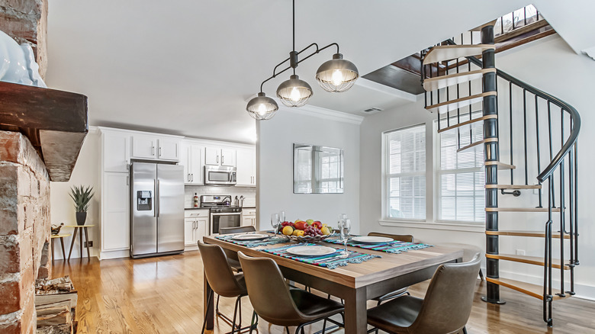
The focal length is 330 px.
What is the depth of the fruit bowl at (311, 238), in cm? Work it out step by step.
Endpoints: (285, 236), (331, 236)
Physical span: about 30.7 cm
Apparent span = 331 - 285 = 46 px
Distance from the camera = focal length * physical span / apparent span = 330 * 30.7 / 46 = 220.2 cm
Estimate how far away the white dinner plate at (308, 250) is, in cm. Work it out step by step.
Endpoints: (286, 250), (336, 250)
Physical span: about 28.7 cm
Apparent span = 336 - 286 = 50 px
Distance from the camera = focal length * physical span / apparent span = 330 * 28.7 / 50 = 189.4 cm
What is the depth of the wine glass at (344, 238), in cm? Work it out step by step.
Endpoints: (344, 215), (344, 256)
Physical span: about 23.4 cm
Apparent span = 256 - 215 = 41 px
Distance from the camera = focal length * physical span / apparent span = 330 * 23.4 / 41 = 188.3 cm
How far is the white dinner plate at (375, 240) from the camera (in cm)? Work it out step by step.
Endpoints: (351, 239), (394, 240)
Physical span: about 30.5 cm
Apparent span = sqrt((394 - 351)^2 + (240 - 239)^2) = 43 px
Distance from the camera = focal length * physical span / apparent span = 330 * 30.5 / 43 = 234.1 cm
